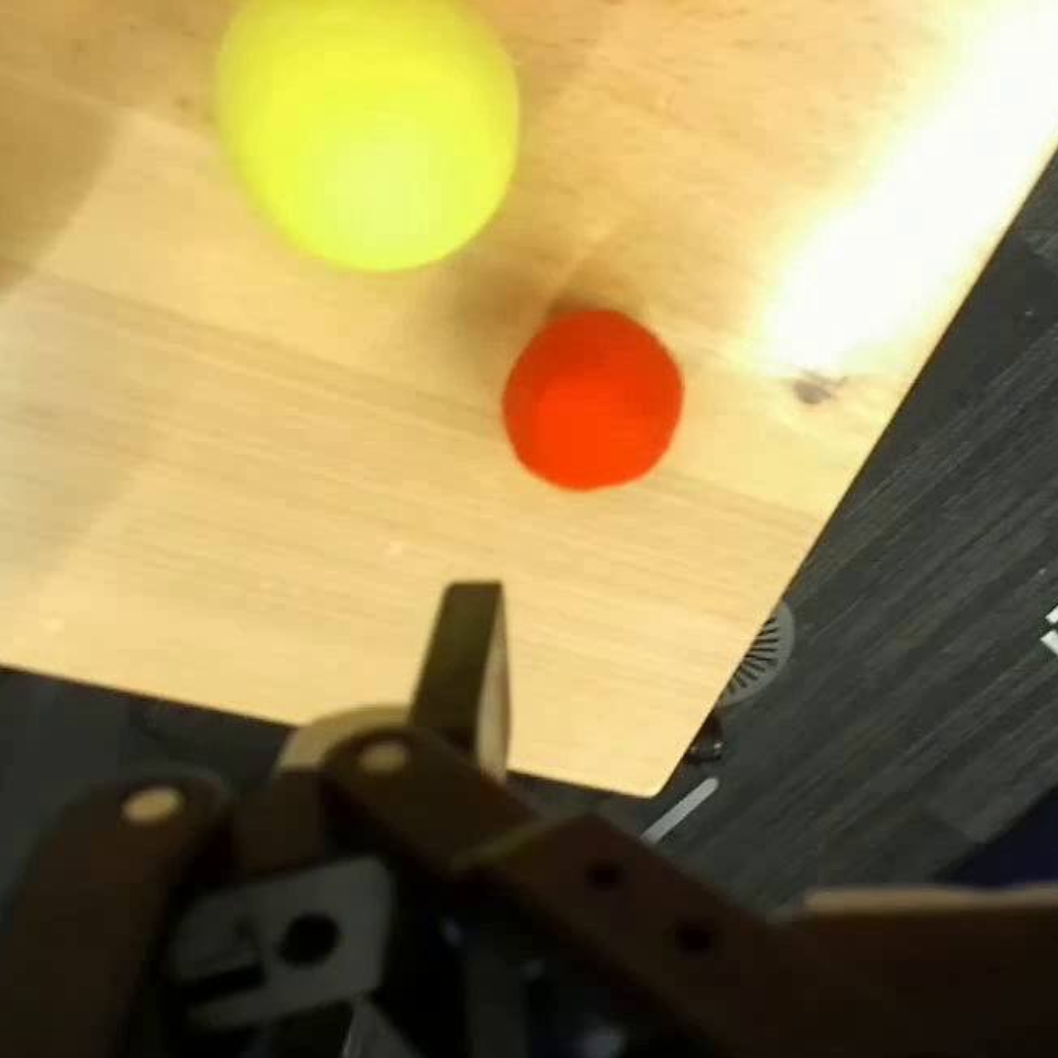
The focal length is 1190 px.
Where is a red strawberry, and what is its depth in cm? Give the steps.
Position in the image: (593, 401)
Endpoints: (538, 477), (646, 329)
Apparent span = sqrt((646 - 538)**2 + (477 - 329)**2) = 183 px
Physical span ~ 4.4 cm
Depth = focal length * physical span / apparent span = 1190 * 4.4 / 183 = 28.6 cm
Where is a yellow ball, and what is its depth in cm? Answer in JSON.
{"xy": [372, 137], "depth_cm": 21.7}
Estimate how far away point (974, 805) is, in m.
1.834
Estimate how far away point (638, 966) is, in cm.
7.8
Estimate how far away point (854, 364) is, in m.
0.328
